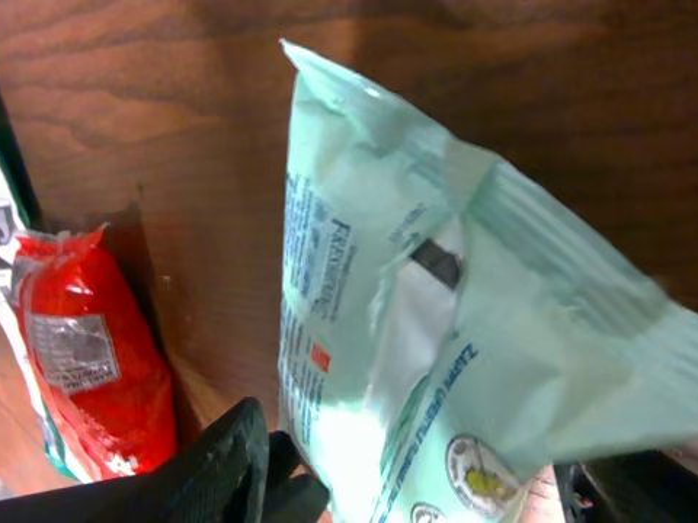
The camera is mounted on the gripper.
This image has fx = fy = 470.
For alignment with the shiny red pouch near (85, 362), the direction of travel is left.
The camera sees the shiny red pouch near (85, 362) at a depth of 182 millimetres.
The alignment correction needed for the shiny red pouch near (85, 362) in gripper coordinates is 122 millimetres to the left and 41 millimetres down.
